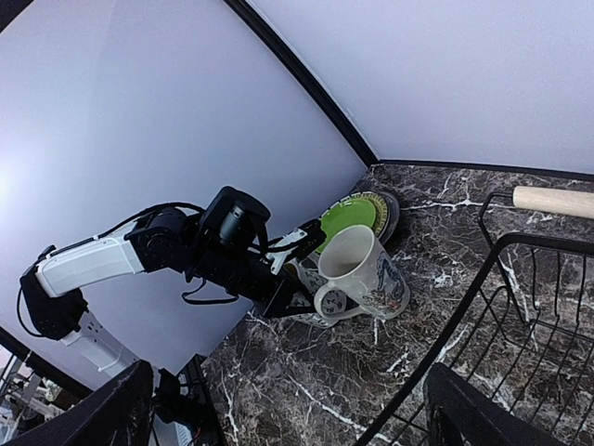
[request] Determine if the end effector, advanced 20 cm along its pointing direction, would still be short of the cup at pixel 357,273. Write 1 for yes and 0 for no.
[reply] 1
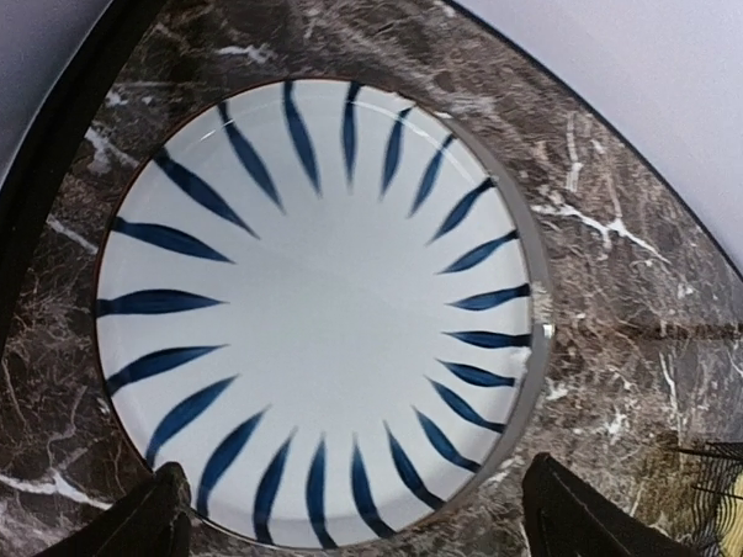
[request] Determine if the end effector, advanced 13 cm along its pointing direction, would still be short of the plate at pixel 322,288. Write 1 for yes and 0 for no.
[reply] 0
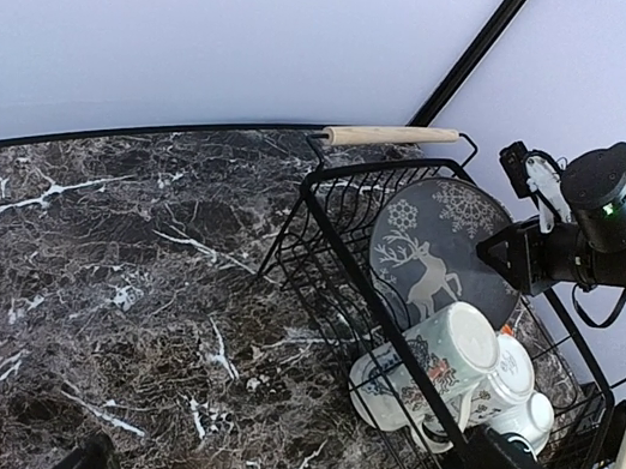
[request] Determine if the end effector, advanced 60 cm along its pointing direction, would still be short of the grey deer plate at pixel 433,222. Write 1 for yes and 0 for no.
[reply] 0
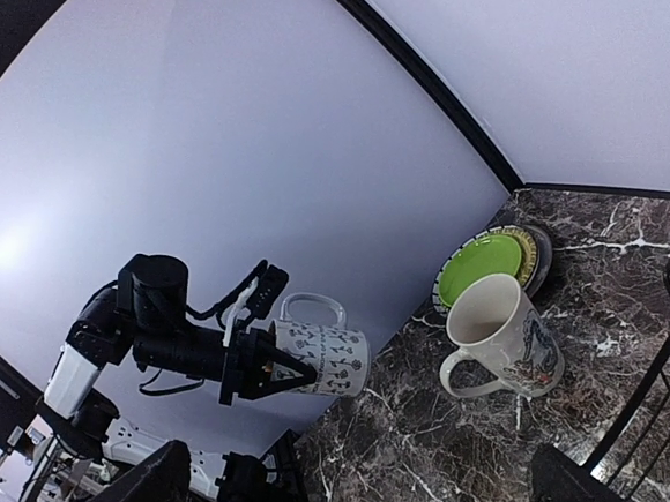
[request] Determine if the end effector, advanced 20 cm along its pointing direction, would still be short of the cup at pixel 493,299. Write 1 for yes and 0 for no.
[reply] 1
